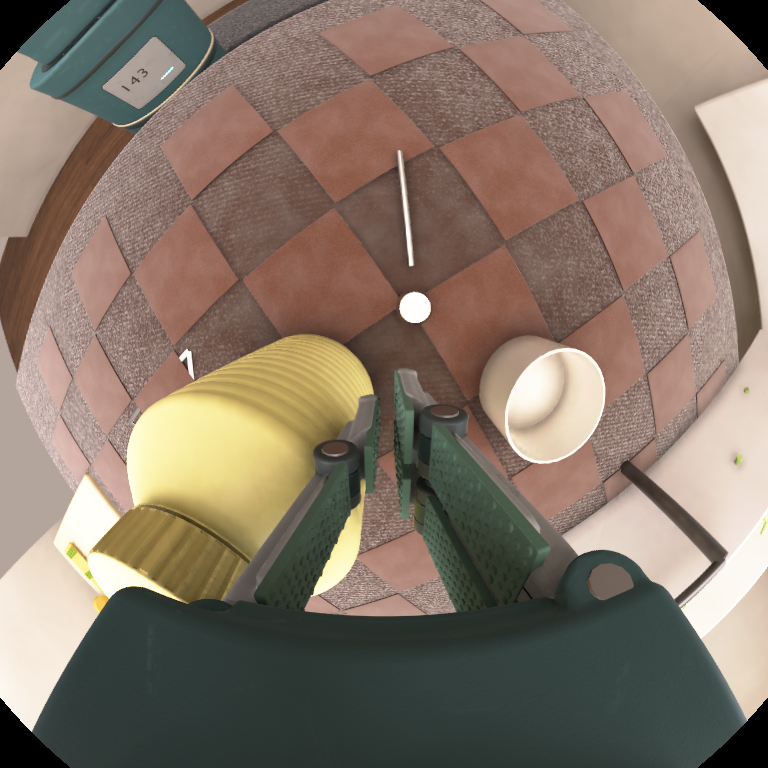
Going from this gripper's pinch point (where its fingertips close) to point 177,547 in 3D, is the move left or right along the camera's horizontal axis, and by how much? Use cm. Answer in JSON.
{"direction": "left", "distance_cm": 8.4}

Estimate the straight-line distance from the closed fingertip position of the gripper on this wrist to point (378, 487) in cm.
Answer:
28.2

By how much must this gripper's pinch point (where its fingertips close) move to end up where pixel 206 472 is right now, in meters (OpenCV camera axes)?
(-0.085, 0.015, -0.056)

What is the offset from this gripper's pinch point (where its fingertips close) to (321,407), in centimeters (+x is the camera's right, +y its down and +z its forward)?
(-4.2, -1.1, 1.3)

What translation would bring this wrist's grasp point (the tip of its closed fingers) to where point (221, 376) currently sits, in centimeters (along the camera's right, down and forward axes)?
(-10.3, -3.0, -0.7)

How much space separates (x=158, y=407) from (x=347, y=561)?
0.463ft

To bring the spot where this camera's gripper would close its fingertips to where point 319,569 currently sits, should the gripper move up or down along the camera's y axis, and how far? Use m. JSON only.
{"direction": "down", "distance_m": 0.036}

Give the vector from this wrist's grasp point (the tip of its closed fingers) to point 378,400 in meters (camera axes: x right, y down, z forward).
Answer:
(-0.005, -0.016, 0.010)

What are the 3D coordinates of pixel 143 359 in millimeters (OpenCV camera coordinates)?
(-385, -39, 369)

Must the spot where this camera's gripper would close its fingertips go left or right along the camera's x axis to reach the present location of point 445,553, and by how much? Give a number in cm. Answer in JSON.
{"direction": "right", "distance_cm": 2.1}

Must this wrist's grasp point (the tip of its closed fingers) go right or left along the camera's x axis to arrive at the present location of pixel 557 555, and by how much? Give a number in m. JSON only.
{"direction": "right", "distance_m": 0.037}

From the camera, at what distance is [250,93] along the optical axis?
25.3 centimetres

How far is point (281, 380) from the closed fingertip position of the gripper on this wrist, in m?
0.07

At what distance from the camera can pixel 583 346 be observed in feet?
1.17

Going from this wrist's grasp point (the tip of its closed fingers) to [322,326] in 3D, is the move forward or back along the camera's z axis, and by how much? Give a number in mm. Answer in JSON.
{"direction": "forward", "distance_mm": 180}

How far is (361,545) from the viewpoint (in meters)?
0.46

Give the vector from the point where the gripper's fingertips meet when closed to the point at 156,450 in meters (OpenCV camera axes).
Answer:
(-0.120, 0.009, -0.052)

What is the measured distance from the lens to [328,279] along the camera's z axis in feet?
1.11

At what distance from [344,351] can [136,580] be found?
298mm

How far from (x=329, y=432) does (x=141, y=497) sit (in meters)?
0.12
